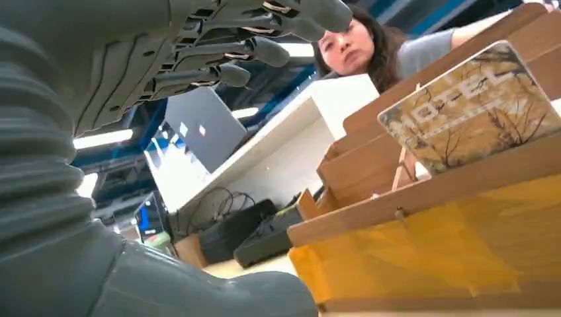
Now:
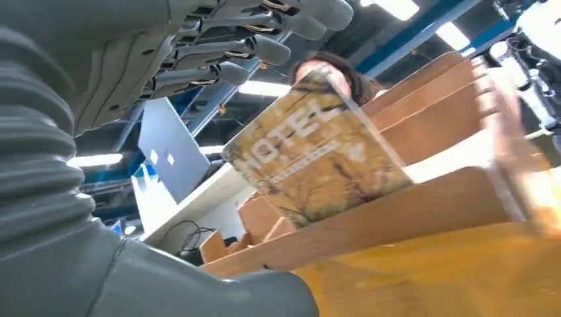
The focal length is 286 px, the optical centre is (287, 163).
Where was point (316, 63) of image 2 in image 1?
hidden
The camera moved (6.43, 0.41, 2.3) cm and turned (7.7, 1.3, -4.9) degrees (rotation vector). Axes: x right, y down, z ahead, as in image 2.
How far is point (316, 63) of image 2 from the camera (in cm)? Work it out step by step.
Same point in image 1: hidden, so can't triangulate
Depth: about 78.5 cm
